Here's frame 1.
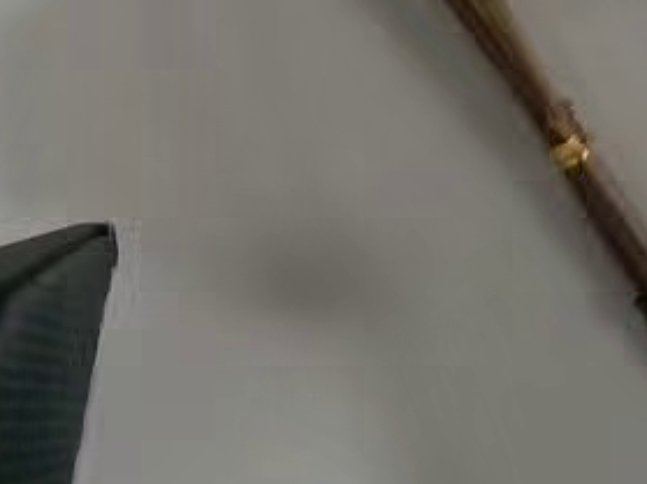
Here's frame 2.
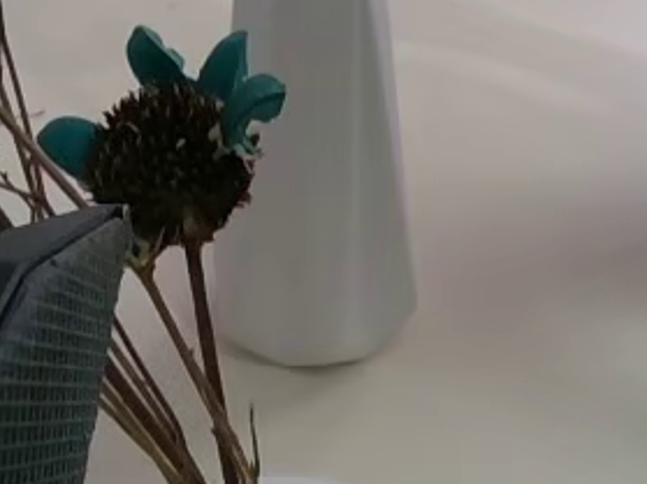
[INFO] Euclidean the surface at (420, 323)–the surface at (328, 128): 100 millimetres
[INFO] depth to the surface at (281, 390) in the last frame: 330 millimetres
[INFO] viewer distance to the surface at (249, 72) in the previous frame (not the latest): 156 millimetres
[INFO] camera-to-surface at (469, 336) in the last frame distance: 350 millimetres
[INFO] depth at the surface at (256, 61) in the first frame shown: 156 millimetres
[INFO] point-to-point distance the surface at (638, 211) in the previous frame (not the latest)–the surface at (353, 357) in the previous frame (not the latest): 52 millimetres
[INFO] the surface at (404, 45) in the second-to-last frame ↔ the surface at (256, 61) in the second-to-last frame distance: 25 millimetres
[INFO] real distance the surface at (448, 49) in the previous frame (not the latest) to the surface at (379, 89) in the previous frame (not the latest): 13 millimetres
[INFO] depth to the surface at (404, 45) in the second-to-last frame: 151 millimetres
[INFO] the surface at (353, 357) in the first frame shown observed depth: 155 millimetres
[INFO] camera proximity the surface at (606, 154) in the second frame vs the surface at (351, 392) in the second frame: the surface at (351, 392) in the second frame
